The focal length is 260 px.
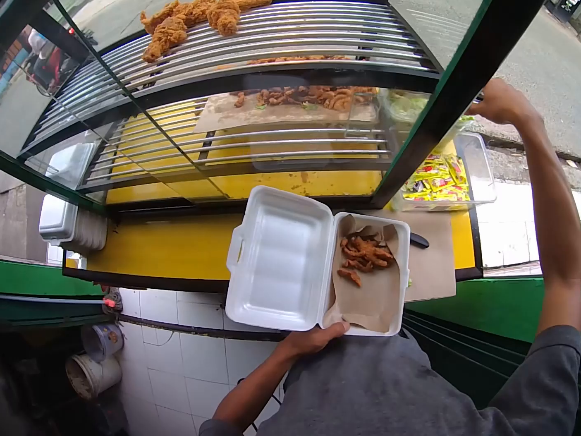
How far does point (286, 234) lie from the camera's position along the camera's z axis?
15.05 inches

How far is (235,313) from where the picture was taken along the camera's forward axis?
0.314 m

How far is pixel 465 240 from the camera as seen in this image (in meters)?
0.465

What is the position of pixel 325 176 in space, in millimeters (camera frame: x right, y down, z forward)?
(69, -83, 501)

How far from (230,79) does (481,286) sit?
790mm

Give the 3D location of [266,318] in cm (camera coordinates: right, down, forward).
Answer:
(-3.5, 13.7, 33.0)

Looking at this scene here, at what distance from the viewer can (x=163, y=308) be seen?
1.343 metres

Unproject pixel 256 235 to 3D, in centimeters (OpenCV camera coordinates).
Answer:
(-4.8, 2.4, 35.9)

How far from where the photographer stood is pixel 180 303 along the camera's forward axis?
1.331 meters

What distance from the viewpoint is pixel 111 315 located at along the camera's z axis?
1253mm

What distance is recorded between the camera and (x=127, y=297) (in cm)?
135.9

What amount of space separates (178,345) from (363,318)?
1.377 metres

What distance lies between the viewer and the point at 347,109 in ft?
1.476

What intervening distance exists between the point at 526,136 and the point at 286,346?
0.454 metres

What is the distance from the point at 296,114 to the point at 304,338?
0.391 meters

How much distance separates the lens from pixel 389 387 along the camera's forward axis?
22.2 cm
